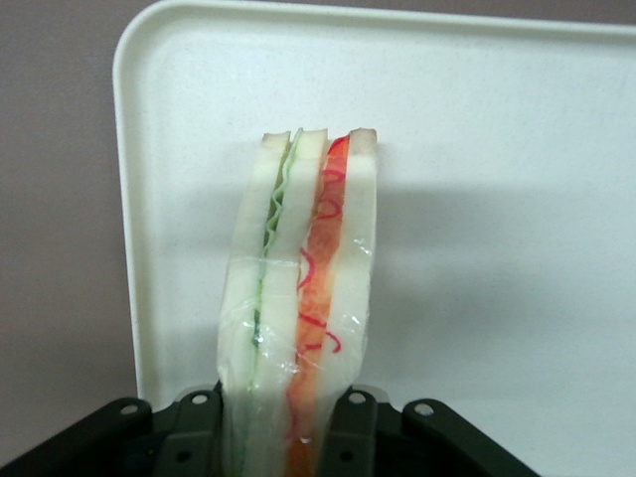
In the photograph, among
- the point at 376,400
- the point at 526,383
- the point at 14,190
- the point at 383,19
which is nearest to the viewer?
the point at 376,400

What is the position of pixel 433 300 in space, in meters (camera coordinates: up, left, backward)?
(-0.031, -0.061, -0.207)

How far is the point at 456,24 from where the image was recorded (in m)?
0.170

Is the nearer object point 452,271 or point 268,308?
point 268,308

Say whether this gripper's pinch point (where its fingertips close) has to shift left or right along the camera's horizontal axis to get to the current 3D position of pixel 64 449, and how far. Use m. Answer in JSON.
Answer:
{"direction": "left", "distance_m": 0.051}

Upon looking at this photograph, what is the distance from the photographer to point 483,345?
0.703ft

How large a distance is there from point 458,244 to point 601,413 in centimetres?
14.2

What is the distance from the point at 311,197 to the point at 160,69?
3.82 inches

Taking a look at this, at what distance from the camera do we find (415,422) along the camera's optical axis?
0.104 m

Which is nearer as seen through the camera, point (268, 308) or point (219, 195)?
point (268, 308)

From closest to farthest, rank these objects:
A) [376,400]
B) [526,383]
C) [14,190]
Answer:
1. [376,400]
2. [14,190]
3. [526,383]

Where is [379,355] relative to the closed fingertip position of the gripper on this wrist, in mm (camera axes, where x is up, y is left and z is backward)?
(-10, -45, -51)

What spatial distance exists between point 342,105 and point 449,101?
51 mm

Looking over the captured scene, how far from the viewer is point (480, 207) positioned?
0.637 feet

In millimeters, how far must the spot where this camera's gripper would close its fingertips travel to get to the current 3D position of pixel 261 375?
53

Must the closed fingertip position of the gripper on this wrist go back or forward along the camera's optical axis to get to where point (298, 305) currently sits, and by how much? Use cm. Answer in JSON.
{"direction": "back", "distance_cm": 4.3}

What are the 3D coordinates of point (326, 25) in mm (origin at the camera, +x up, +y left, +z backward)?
(97, -3, -171)

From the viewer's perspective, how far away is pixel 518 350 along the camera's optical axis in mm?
216

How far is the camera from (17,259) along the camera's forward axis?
19.9 centimetres

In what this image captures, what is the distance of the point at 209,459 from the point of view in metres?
0.085

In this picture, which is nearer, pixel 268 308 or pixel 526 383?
pixel 268 308

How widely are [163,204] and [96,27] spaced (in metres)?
0.083

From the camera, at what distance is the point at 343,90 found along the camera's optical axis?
0.178 m

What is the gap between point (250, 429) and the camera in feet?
0.363

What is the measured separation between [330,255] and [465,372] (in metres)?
0.138

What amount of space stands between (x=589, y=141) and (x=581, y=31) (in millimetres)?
50

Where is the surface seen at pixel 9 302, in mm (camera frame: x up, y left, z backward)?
(-32, 166, -205)
